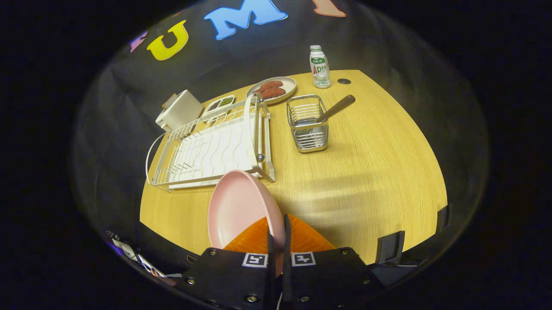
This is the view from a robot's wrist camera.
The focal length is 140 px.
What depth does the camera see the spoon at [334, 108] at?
roughly 18.2 centimetres

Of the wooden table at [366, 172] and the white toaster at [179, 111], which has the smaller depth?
the wooden table

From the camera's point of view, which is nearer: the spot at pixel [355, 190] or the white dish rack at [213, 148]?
the spot at pixel [355, 190]

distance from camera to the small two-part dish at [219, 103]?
roughly 54.5 centimetres

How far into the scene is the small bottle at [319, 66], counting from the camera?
roughly 33.6 centimetres

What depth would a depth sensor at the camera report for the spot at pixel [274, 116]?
roughly 41.4 centimetres

